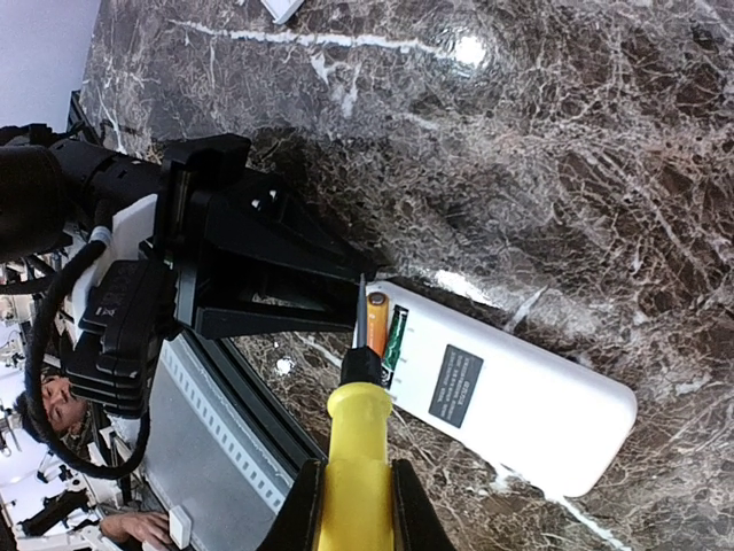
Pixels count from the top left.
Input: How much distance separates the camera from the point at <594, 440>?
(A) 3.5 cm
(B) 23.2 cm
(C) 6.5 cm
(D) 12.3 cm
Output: D
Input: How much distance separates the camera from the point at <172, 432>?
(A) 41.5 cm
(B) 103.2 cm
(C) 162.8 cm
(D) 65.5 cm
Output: A
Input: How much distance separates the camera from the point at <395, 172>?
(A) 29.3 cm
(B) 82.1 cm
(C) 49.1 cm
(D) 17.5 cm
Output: D
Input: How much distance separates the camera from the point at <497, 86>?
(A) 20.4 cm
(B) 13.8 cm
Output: B
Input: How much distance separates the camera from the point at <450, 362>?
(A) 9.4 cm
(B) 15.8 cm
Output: B
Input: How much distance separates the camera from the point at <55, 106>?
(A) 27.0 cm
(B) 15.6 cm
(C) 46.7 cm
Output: C
